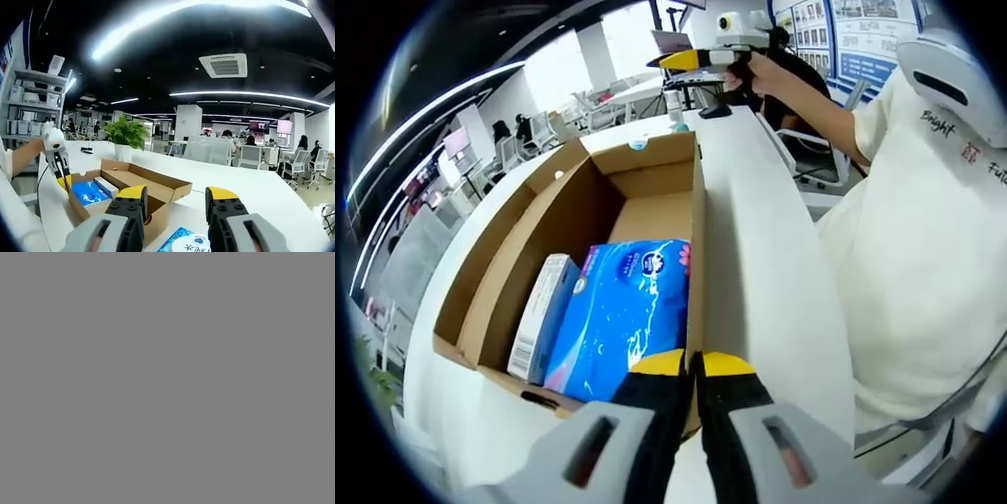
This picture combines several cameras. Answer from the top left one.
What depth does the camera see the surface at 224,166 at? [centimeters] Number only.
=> 94.8
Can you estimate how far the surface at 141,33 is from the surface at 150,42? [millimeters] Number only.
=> 296
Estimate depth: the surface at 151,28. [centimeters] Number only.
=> 163.9
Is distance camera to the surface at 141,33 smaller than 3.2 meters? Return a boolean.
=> True
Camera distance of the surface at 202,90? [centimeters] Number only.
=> 393.4
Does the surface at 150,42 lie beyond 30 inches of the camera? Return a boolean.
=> True
